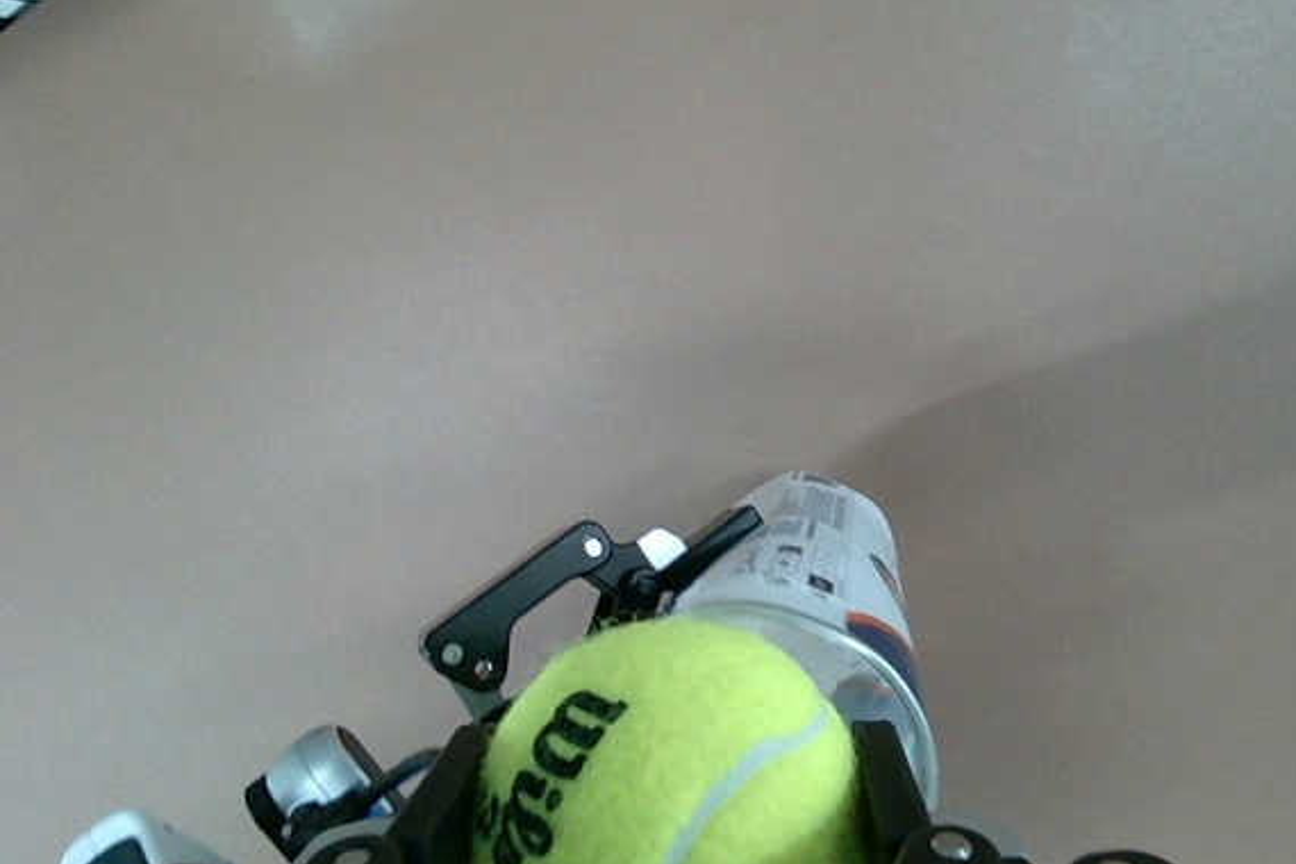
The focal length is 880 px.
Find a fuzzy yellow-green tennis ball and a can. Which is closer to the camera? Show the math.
Fuzzy yellow-green tennis ball: at (669, 833), depth ≈ 11.5 cm
Can: at (810, 580), depth ≈ 22.9 cm
Compare the depths: 11.5 < 22.9
Closer: fuzzy yellow-green tennis ball
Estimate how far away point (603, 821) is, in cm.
11.7
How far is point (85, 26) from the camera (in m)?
0.479
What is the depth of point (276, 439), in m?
0.517
